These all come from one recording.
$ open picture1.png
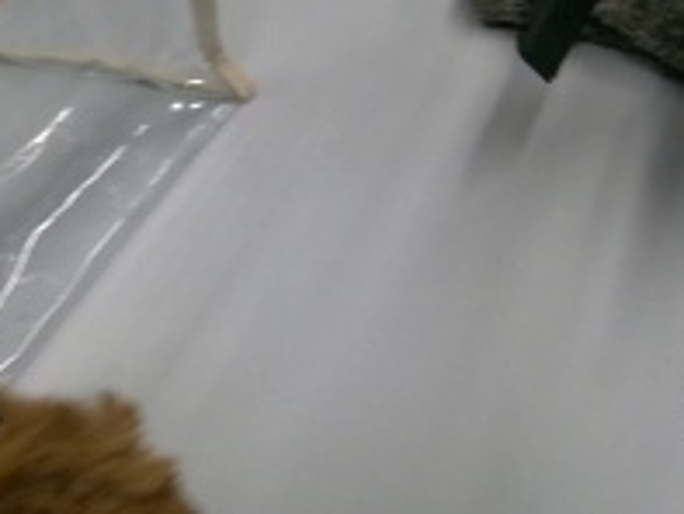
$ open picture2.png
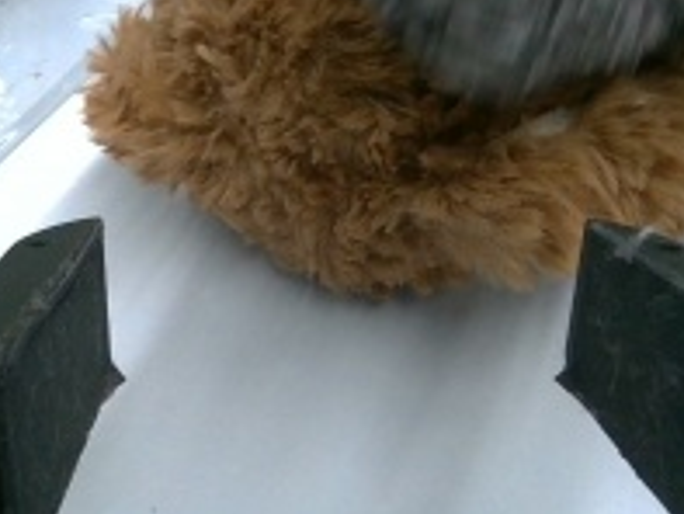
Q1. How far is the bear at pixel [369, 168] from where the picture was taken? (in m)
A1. Roughly 0.162 m.

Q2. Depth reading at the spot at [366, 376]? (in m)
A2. Roughly 0.200 m.

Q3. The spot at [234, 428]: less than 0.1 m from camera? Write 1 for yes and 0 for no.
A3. 0

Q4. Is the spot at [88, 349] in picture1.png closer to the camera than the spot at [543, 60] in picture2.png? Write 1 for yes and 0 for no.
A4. 0

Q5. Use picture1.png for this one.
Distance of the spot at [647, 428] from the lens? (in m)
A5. Roughly 0.253 m.

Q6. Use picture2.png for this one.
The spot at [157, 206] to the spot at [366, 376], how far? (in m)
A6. Roughly 0.086 m.

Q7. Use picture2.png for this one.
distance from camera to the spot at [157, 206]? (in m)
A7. Roughly 0.233 m.

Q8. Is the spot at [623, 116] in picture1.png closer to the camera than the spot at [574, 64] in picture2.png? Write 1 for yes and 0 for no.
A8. 0

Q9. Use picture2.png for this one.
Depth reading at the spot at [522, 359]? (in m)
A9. Roughly 0.204 m.

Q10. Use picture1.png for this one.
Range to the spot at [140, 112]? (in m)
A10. Roughly 0.390 m.

